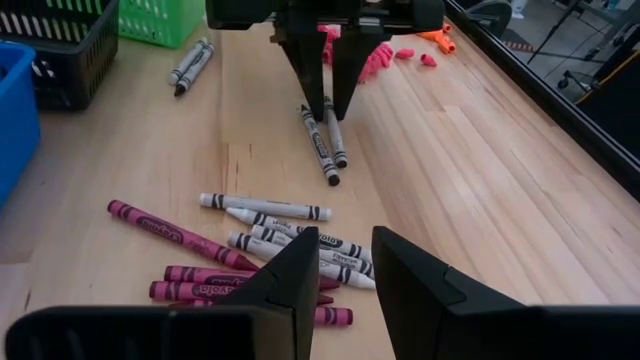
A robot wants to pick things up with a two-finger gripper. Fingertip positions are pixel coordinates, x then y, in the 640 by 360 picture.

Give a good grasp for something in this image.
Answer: [[306, 317], [364, 320]]

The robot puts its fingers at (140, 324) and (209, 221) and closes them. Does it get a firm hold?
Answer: Yes

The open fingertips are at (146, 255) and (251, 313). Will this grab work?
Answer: Yes

